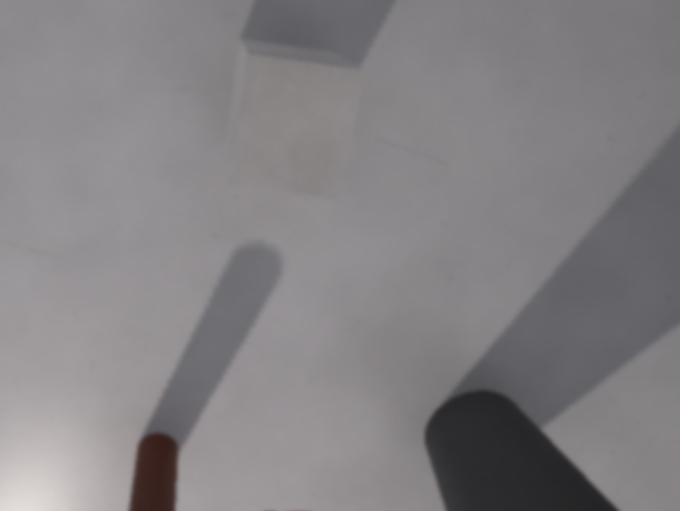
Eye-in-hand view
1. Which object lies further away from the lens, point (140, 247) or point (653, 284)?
Point (653, 284)
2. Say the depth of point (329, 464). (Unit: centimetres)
35.3 cm
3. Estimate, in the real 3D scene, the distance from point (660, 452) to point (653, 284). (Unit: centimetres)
10.8 cm
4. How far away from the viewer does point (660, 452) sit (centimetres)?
39.0 cm
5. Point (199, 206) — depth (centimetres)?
28.1 cm
